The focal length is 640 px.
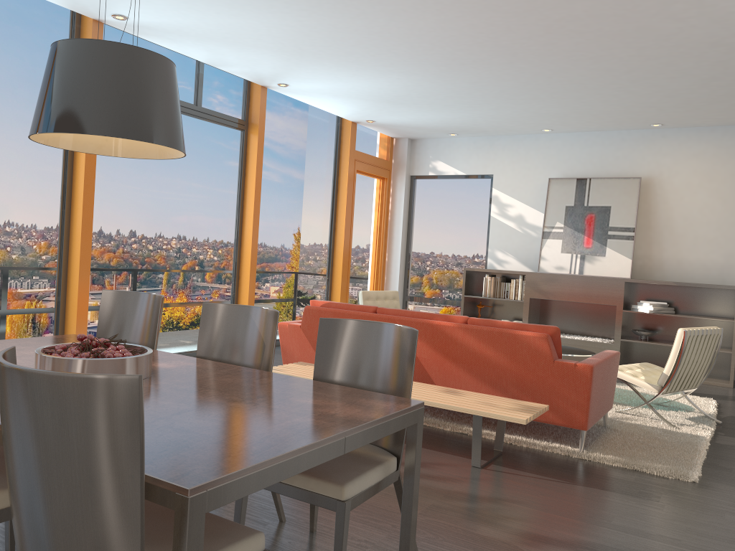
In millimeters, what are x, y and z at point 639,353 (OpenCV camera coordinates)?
(3532, 1085, 8275)

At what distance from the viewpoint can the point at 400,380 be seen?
8.47ft

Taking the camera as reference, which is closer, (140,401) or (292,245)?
(140,401)

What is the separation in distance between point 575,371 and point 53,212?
14.7 ft

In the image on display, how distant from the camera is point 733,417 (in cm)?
572

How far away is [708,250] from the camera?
802cm

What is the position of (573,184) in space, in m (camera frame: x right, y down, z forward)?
(2.83, -1.17, 8.75)

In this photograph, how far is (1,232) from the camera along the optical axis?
5.18 m

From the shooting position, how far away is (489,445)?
435cm

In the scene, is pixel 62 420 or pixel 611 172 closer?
pixel 62 420

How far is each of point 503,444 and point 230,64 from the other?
15.4 ft

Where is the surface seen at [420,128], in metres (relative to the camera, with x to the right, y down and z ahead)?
(0.78, -2.06, 9.26)

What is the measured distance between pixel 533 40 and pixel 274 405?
14.2 ft

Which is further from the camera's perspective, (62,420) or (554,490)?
(554,490)

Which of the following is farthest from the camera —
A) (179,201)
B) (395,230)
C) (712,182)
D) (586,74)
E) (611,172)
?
(395,230)

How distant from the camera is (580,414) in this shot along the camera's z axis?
13.7ft

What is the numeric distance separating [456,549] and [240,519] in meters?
0.99

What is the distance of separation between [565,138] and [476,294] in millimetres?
2537

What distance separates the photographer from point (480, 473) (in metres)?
3.76

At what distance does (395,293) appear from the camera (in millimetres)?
7905

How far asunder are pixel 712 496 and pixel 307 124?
6.50m

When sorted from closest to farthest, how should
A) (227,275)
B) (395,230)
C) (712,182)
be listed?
1. (227,275)
2. (712,182)
3. (395,230)

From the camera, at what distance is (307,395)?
237 cm
